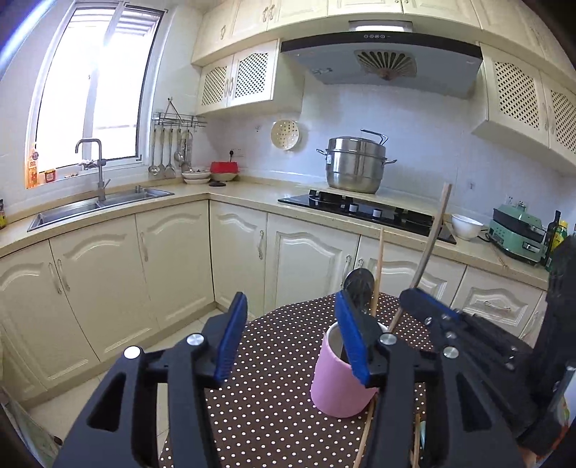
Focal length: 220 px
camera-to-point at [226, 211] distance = 1.039 m
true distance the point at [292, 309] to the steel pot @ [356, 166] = 0.717 m
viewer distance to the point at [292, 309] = 0.402 m
